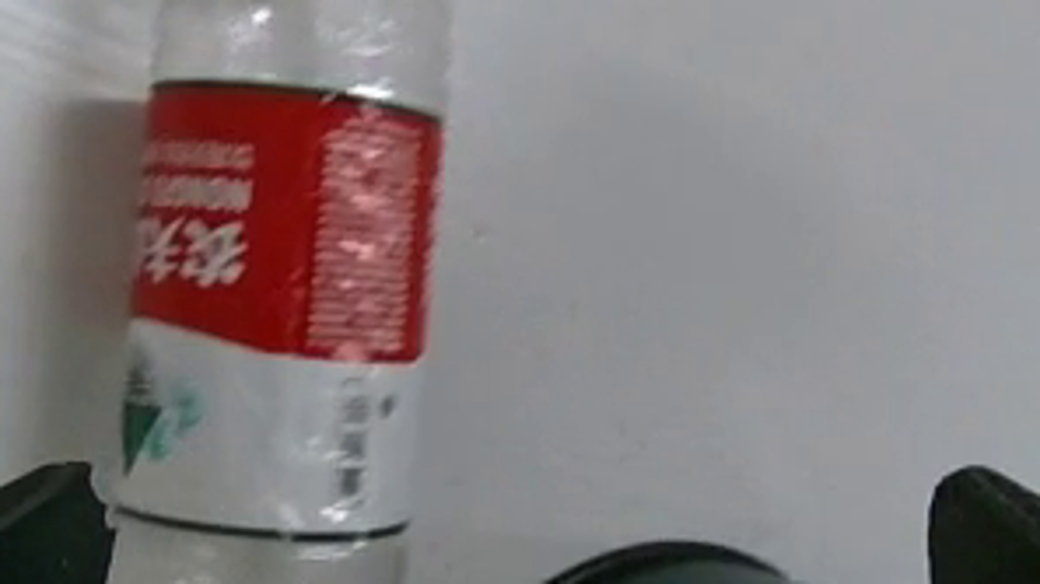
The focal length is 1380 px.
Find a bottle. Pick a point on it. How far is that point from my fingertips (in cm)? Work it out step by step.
Where the fingertips would meet: pixel (512, 494), depth ≈ 14.9 cm
Bottle: pixel (257, 498), depth ≈ 27.4 cm
Ahead = object depth − fingertip depth = 27.4 − 14.9 = 12.5 cm
Right of the fingertips ≈ -5.6 cm
Down from the fingertips ≈ 1.4 cm
Straight-line distance = √(ahead² + right² + down²) = √(12.5² + (-5.6)² + 1.4²) = 13.8 cm
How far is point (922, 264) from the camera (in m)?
0.501
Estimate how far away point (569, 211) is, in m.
0.390
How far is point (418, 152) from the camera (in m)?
0.287
